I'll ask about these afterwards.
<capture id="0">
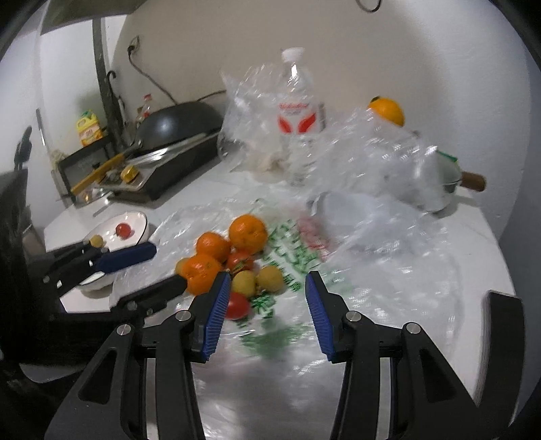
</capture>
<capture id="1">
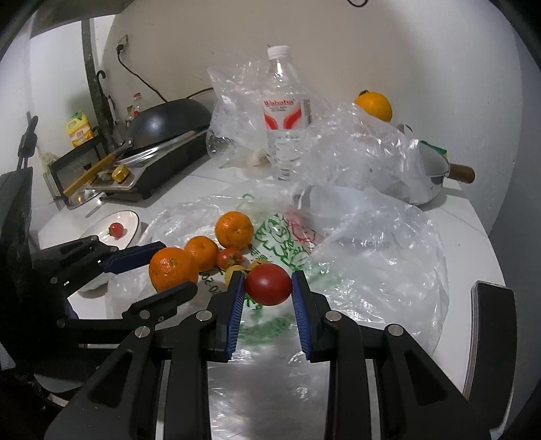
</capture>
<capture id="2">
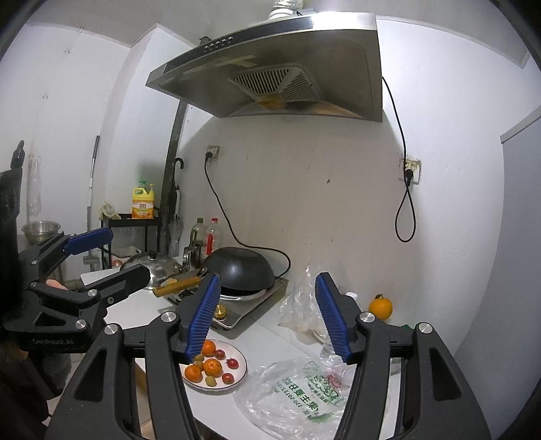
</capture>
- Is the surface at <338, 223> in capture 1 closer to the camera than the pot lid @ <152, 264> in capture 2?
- yes
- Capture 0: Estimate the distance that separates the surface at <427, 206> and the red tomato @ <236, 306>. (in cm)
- about 20.0 centimetres
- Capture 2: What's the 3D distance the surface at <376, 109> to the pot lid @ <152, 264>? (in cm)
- about 111.0 centimetres
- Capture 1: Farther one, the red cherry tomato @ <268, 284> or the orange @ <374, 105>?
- the orange
